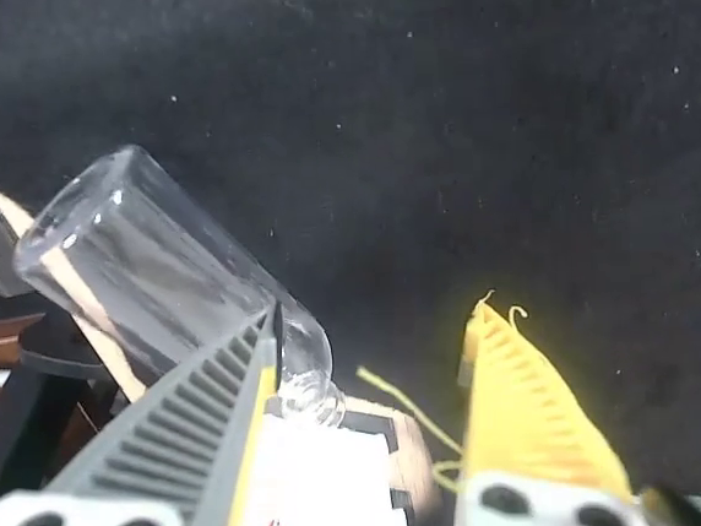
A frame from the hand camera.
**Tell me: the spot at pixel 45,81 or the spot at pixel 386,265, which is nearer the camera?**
The spot at pixel 45,81 is closer to the camera.

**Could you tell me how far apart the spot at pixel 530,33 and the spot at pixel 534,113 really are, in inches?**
I'd say 0.9 in.

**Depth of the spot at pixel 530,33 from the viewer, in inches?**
Approximately 5.6 in.

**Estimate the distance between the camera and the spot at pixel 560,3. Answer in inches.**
5.4 in from the camera.

